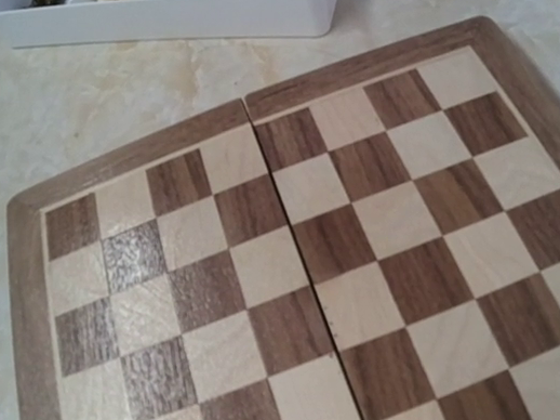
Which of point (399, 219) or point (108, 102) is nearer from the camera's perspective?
point (399, 219)

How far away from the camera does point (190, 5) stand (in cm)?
33.1

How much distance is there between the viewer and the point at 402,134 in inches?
10.05

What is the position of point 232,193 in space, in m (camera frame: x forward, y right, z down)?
(0.258, -0.022, -0.008)

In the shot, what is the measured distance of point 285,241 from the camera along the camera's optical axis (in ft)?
0.79

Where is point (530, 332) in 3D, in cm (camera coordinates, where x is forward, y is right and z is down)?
(19.7, 9.6, 4.7)

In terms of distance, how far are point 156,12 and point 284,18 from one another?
86 millimetres

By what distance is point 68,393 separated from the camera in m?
0.23

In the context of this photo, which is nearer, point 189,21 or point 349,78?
point 349,78

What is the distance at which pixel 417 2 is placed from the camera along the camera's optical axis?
33.5 cm

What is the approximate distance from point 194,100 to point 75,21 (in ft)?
0.39

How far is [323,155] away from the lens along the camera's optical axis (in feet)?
0.85

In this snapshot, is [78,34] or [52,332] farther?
[78,34]

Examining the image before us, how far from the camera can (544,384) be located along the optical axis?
187 mm

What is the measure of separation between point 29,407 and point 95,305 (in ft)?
0.18

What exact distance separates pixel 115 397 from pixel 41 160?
17.9 cm

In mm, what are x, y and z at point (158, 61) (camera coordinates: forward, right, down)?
(357, -81, -99)

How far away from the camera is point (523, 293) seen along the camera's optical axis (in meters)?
0.21

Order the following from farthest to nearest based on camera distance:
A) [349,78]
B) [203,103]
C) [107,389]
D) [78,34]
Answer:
[78,34], [203,103], [349,78], [107,389]

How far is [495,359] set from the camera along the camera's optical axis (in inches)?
7.70

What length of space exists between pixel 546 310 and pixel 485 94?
112 mm

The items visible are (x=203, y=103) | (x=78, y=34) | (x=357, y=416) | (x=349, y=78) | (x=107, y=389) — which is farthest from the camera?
(x=78, y=34)

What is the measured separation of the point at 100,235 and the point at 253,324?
94 millimetres
